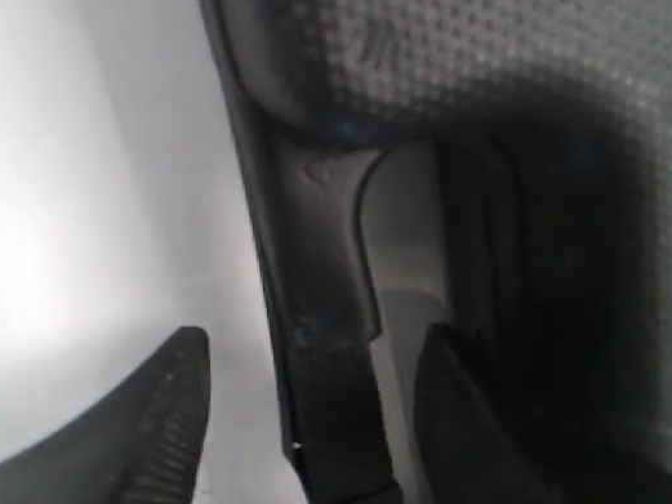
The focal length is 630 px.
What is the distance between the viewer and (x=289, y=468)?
144 mm

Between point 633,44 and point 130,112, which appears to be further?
point 130,112

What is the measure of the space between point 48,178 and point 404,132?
2.84 inches

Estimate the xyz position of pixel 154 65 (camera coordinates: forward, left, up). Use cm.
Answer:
(11.1, 3.2, 3.3)

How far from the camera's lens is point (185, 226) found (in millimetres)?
121

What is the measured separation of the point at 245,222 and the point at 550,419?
66 millimetres

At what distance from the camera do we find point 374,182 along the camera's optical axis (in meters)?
0.129

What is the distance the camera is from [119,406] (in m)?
0.085

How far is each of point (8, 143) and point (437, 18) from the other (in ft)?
0.263

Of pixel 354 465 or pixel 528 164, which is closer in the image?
pixel 528 164

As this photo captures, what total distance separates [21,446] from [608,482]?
0.106 m

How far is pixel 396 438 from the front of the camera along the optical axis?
0.151 meters

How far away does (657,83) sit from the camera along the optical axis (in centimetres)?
7.2

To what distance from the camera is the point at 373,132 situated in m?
0.069

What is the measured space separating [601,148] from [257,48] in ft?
0.137

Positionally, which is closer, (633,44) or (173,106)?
(633,44)

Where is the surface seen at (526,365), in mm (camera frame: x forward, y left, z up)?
(103, -30, -18)

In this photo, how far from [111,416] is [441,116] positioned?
0.182 feet

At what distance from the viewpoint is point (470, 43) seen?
65 mm

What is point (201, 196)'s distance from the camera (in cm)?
12.1

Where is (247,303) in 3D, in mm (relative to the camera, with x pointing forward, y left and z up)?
(130, 18, -11)
